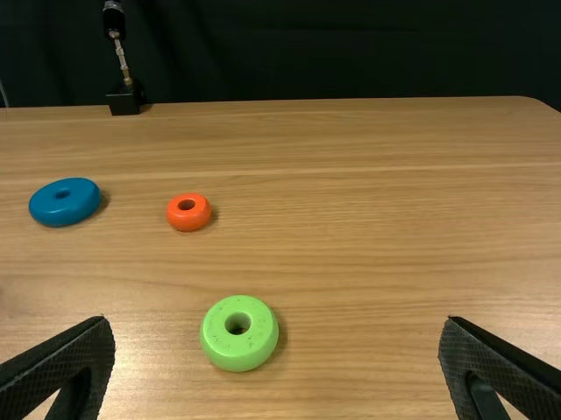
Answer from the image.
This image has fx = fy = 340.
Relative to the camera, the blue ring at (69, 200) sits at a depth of 0.343 m.
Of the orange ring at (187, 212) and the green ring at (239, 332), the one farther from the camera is the orange ring.
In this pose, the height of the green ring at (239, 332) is 0.021 m.
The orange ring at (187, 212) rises 0.021 m from the table.
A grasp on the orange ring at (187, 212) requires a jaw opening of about 0.041 m.
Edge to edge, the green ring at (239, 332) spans 0.051 m.
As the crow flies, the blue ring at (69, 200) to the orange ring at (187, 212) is 0.127 m.
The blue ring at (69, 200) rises 0.019 m from the table.
